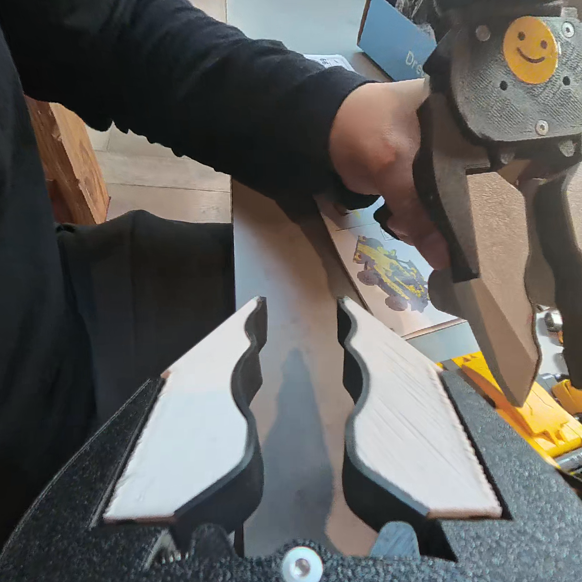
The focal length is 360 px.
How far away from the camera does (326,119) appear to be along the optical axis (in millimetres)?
233

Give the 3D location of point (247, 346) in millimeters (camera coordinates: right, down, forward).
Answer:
(-12, 17, 104)

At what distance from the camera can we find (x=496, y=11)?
15.2cm

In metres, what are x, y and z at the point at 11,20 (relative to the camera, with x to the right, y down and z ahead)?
(-0.182, -0.172, 0.270)

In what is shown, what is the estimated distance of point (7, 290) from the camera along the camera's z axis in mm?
203

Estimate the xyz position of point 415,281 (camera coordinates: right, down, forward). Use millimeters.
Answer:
(96, -5, 275)

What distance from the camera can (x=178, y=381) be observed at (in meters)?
0.091

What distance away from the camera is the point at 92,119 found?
342 millimetres

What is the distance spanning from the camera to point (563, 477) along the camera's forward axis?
0.143m

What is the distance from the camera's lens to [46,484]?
0.225 m

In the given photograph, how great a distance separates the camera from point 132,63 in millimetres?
294

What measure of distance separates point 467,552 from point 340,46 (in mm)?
553

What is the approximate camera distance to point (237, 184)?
1.024 feet
